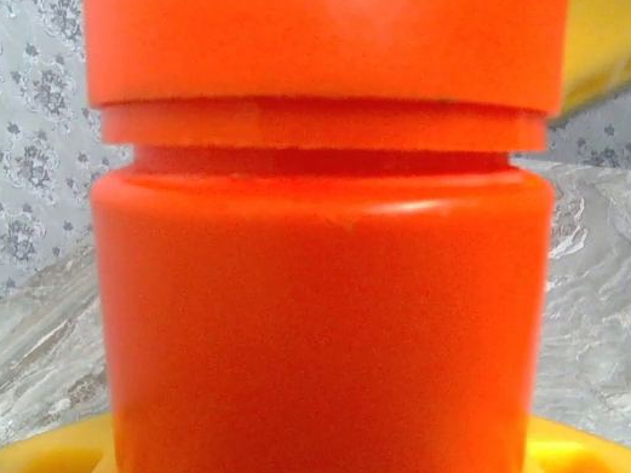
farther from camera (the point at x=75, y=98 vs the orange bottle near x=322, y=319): The point at x=75, y=98
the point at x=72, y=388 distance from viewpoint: 388 mm
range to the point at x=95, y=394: 380 mm
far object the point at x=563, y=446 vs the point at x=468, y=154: The point at x=563, y=446
